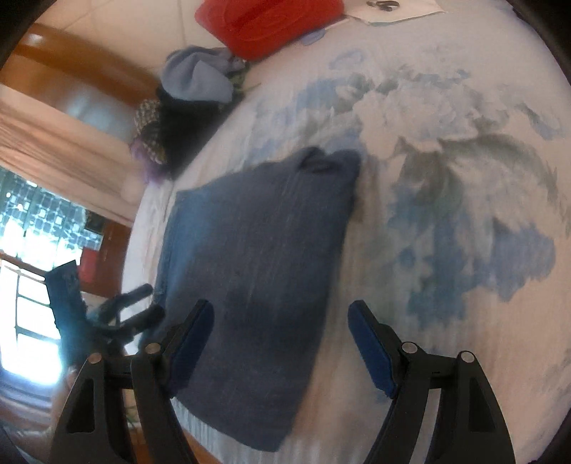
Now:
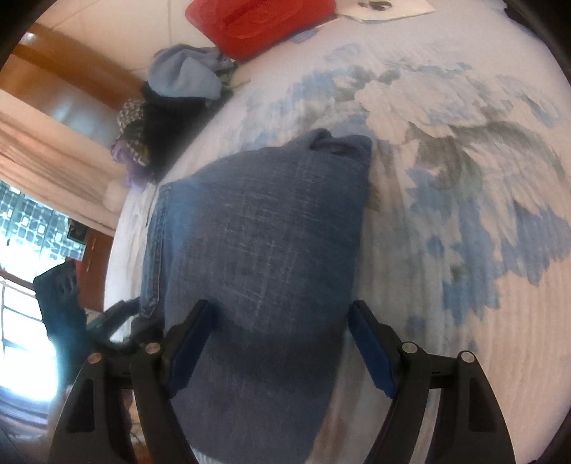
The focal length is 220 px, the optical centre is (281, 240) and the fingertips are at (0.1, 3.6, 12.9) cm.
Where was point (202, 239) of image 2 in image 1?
[206, 245]
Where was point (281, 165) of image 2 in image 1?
[271, 186]
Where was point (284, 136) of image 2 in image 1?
[287, 146]
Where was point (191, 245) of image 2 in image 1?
[196, 250]
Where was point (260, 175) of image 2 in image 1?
[254, 193]
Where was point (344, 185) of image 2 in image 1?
[324, 203]
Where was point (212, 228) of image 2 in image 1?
[214, 237]
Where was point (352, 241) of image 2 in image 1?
[327, 253]
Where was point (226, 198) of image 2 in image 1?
[226, 212]
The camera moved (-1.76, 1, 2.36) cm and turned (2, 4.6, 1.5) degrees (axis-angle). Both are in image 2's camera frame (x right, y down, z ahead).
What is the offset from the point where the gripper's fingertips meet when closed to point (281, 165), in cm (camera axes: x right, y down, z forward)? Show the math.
In image 1: (271, 186)
Lens distortion: small
With the camera's turn undone = (271, 186) rotated by (-2, -4.6, -1.5) degrees = (252, 194)
Shift in x = 252 - 281 = -29 px
Pixels from centre = 252 - 281 = -29 px
Depth = (focal length · move right - pixels from centre · move ahead) / shift = (220 · (-1.76) - (-29) · 2.36) / (-29) = (-387.2 - (-68.44)) / (-29) = -318.76 / (-29) = 11.0 cm
Right of the camera = (x - centre x) · depth / focal length = (281 - 281) · 11.0 / 220 = 0.0 cm
Down from the camera = (y - centre y) · depth / focal length = (165 - 240) · 11.0 / 220 = -3.8 cm
From the fingertips = (right, down, depth) - fingertips = (0.0, -3.8, 11.0) - (0.1, 3.6, 12.9) = (-0.1, -7.4, -1.9) cm
Between the fingers? no
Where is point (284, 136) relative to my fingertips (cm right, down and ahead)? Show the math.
In image 1: (287, 146)
Lens distortion: too large to triangulate
Depth ≈ 20.2 cm
Right of the camera ≈ 0.3 cm
Down from the camera ≈ -10.4 cm
From the fingertips = (right, down, depth) - fingertips = (0.3, -10.4, 20.2) - (0.1, 3.6, 12.9) = (0.2, -14.0, 7.3) cm
Between the fingers? no
